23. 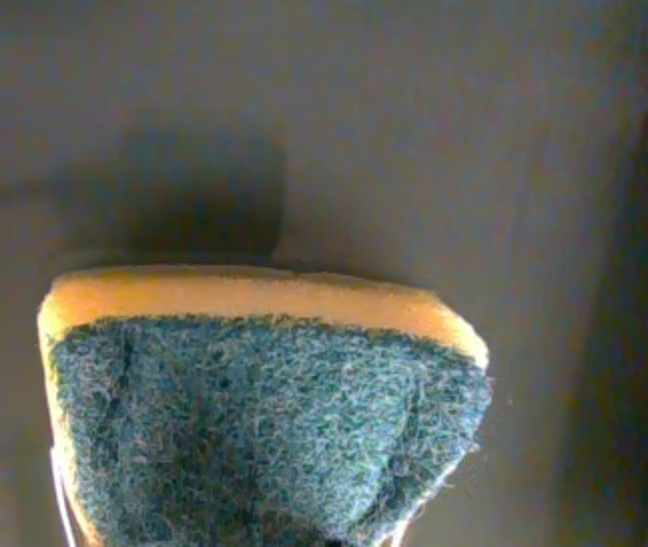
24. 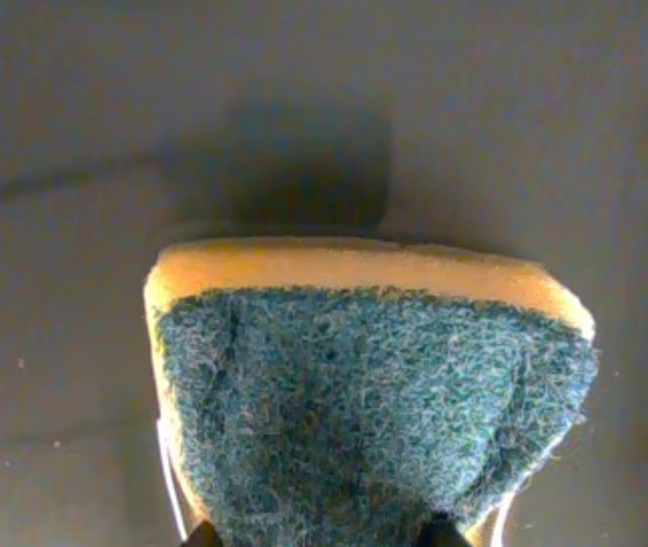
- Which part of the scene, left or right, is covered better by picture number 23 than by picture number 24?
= right
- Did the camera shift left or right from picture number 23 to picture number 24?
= left
